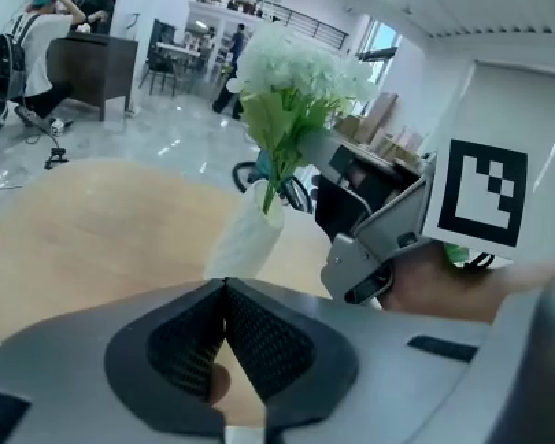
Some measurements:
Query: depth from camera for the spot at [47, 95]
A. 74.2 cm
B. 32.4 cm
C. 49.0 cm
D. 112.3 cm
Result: A. 74.2 cm
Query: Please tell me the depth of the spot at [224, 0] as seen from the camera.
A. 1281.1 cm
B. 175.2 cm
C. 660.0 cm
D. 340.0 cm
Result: D. 340.0 cm
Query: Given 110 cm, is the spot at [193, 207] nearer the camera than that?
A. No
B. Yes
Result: B. Yes
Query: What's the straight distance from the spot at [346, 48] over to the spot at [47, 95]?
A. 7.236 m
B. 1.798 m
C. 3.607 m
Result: A. 7.236 m
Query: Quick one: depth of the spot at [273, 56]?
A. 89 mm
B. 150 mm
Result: B. 150 mm
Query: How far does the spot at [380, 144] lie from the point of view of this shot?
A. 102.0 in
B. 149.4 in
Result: B. 149.4 in
